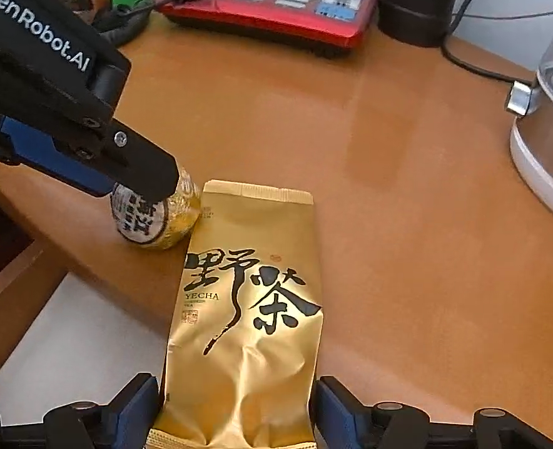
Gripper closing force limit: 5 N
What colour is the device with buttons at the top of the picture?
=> Red
What's the as-the-crow-flies distance from the foil-wrapped tea ball seen at column 161, row 218 to the tabletop seen at column 452, row 284?
=> 136 millimetres
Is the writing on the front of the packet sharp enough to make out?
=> Yes, the large dark characters on the packet are clear and readable.
distance camera point column 149, row 299
=> 195 millimetres
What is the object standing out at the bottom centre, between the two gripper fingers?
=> A packet of tea
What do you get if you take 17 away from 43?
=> Taking 17 away from 43 leaves 26.
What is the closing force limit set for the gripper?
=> The gripper's closing force limit is 5 N.
